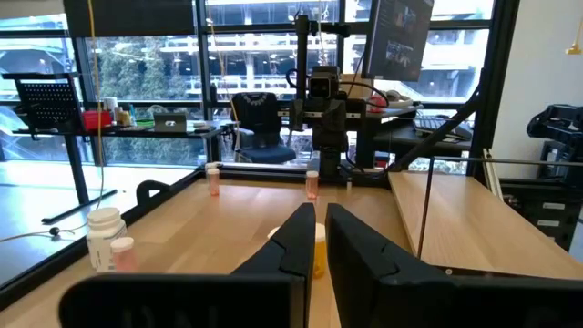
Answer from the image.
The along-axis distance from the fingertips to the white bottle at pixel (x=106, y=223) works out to 25 cm.
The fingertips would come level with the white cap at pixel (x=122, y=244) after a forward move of 22 cm.
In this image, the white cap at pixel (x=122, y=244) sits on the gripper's left.
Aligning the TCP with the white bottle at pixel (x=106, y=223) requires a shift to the left.
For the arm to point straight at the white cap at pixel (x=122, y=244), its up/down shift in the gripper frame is 17 cm down.
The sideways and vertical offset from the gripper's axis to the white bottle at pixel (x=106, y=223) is 27 cm to the left and 16 cm down.
